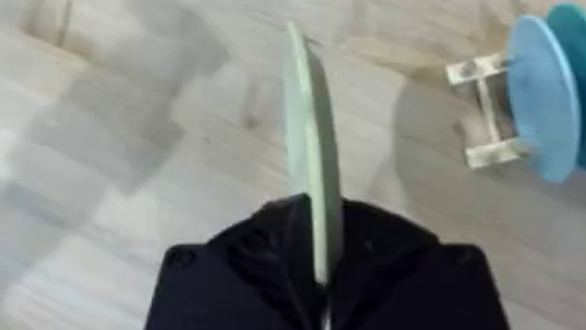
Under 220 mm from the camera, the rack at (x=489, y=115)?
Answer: no
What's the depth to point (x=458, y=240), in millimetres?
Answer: 459 mm
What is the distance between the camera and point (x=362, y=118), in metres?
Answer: 0.470 m
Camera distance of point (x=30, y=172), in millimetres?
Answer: 549 mm
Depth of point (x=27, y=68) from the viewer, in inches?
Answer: 21.4 in
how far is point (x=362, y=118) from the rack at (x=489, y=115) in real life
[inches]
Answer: 4.0 in
